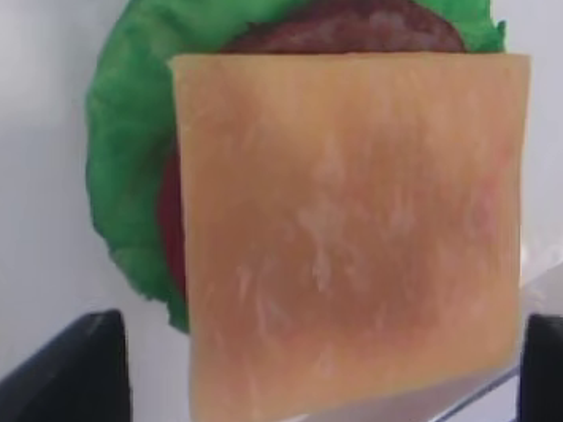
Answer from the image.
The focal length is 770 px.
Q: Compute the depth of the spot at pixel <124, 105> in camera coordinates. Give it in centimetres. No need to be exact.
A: ~19 centimetres
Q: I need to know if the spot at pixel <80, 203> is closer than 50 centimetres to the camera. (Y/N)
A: Y
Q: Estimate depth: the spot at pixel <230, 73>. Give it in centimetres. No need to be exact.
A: ~16 centimetres
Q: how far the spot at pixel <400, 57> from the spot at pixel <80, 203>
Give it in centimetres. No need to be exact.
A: ~9 centimetres
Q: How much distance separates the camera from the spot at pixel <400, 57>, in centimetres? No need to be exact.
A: ~17 centimetres
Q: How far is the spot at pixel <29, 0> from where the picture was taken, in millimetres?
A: ~195 millimetres
